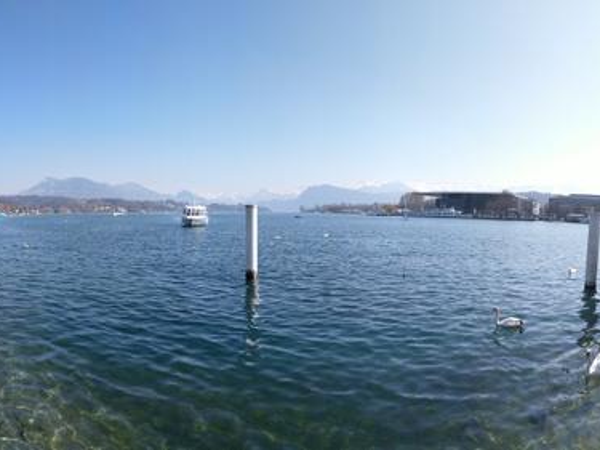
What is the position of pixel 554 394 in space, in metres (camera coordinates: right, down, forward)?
(6.33, 4.24, 11.78)

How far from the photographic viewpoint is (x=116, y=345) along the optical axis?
17.1 metres

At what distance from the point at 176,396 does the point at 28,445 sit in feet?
9.89

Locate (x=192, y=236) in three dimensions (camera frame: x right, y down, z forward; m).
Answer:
(-16.17, 1.76, 81.46)

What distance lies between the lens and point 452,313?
21.4 metres

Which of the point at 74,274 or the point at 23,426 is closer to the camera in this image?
the point at 23,426

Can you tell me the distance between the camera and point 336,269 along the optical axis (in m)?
36.9

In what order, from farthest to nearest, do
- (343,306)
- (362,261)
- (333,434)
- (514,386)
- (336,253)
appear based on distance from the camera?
(336,253) → (362,261) → (343,306) → (514,386) → (333,434)

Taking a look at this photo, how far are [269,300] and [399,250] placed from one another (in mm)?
33509

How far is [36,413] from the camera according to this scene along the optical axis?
38.5 ft

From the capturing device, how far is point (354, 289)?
2808 centimetres

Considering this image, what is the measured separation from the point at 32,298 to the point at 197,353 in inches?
527

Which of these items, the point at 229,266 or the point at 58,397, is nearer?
the point at 58,397

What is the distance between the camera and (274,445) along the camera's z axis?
32.2 ft

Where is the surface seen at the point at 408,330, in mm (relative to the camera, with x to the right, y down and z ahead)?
(4075, 3943, 18377)

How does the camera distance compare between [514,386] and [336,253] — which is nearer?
[514,386]

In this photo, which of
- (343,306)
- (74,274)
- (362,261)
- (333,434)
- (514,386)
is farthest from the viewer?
(362,261)

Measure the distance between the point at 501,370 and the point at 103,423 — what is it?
9990mm

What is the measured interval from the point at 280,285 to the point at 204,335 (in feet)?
36.8

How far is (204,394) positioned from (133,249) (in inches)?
1789

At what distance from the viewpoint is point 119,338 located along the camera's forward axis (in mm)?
17912

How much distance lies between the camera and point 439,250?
56.3 meters

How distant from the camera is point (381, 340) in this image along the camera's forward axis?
56.1 ft
